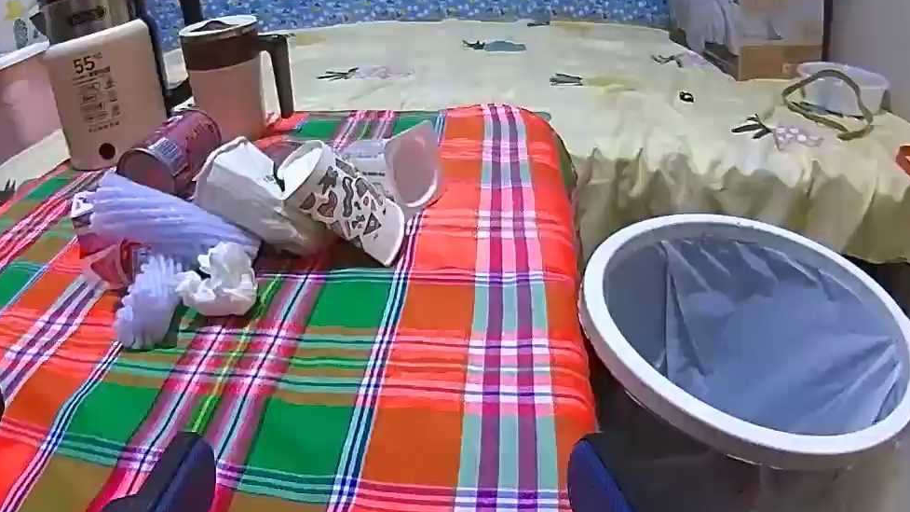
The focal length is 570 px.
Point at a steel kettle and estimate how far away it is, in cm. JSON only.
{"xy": [122, 4], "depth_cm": 55.0}
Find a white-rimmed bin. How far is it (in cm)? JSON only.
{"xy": [755, 330], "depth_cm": 39.5}
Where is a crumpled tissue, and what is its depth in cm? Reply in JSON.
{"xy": [220, 279], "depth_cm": 32.4}
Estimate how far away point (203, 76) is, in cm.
56.1
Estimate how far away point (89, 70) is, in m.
0.55
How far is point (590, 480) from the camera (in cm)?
10.3
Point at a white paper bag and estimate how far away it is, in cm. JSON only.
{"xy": [238, 186], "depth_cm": 35.5}
